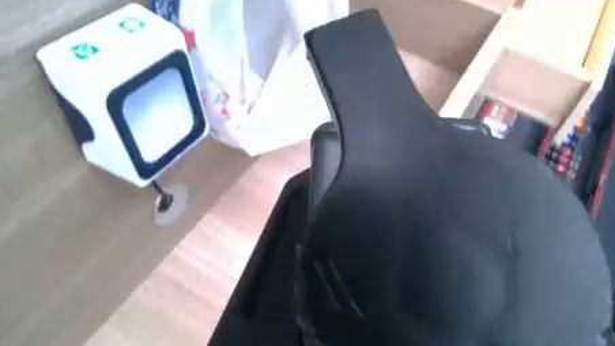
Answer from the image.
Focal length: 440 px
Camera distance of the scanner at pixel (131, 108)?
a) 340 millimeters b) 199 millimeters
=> a) 340 millimeters
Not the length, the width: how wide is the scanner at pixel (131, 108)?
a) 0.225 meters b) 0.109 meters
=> b) 0.109 meters
